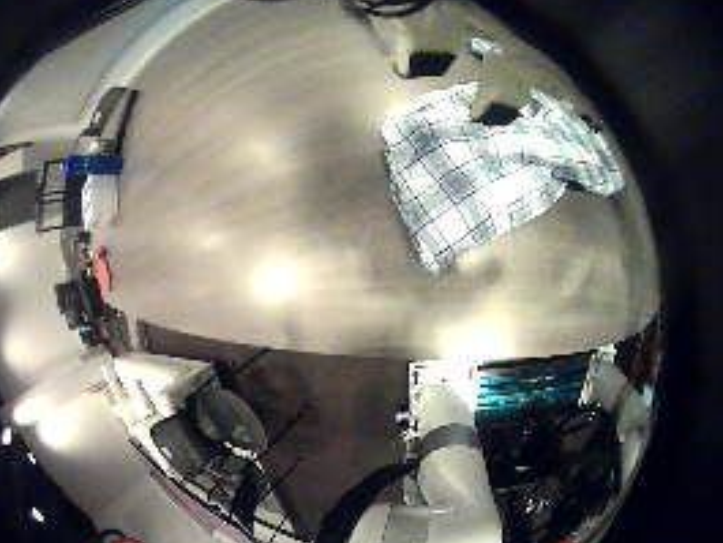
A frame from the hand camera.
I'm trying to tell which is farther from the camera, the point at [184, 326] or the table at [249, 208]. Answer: the point at [184, 326]
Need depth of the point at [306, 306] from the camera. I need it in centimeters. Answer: 29.7 cm
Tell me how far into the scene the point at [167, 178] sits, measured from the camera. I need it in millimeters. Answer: 327 mm
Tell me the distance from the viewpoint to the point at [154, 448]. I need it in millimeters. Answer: 587 mm
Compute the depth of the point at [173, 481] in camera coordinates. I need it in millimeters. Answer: 748 mm
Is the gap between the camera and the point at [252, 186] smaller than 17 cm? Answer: no
